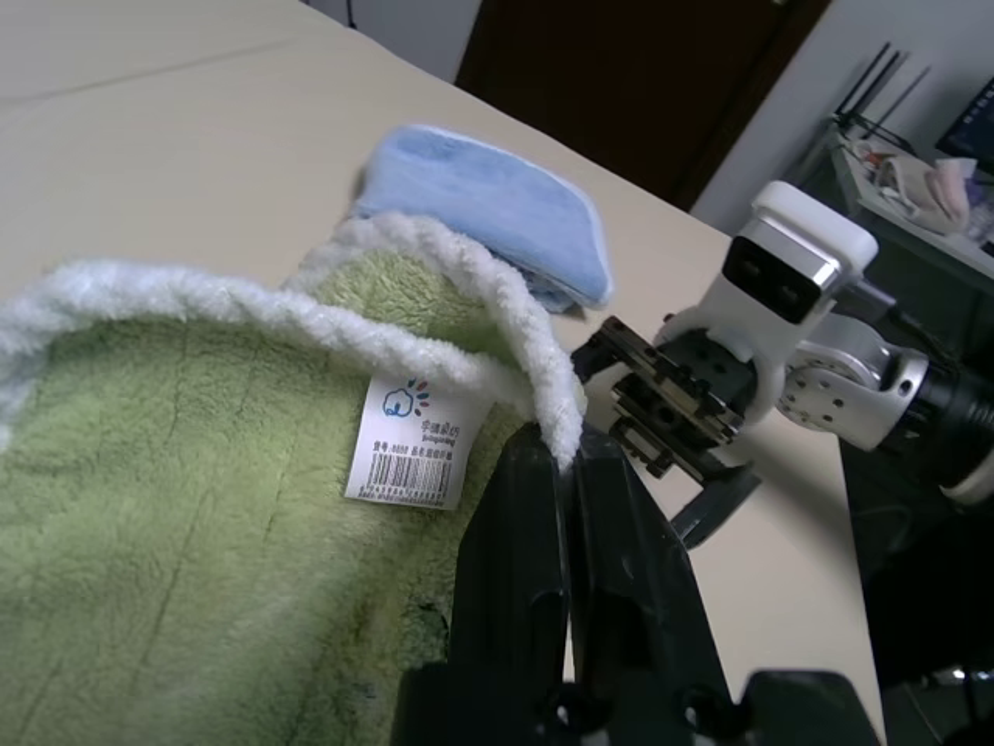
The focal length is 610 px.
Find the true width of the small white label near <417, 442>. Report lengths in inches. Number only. 1.0
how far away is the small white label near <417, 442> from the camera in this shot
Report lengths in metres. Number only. 0.142
